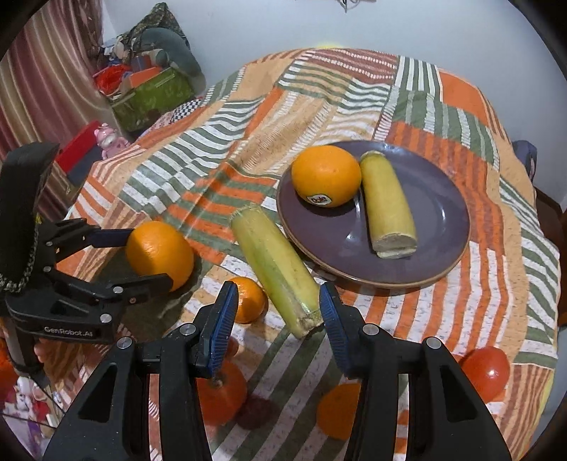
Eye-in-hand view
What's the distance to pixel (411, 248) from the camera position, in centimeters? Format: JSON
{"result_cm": 14.6}

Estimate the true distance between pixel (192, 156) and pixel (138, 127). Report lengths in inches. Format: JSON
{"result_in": 51.8}

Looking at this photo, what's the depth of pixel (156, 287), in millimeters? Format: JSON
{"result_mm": 142}

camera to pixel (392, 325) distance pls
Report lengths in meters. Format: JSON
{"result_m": 0.127}

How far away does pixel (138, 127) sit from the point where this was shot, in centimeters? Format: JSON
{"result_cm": 114.6}

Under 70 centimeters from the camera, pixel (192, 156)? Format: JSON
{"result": true}

